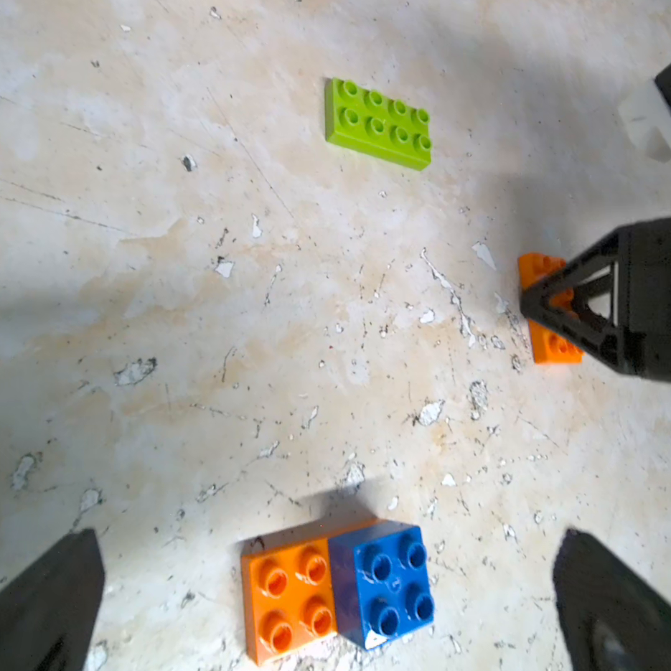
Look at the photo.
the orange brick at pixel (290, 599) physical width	1.3 in
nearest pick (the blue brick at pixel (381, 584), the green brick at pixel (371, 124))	the blue brick
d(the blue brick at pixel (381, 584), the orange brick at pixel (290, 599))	1.3 in
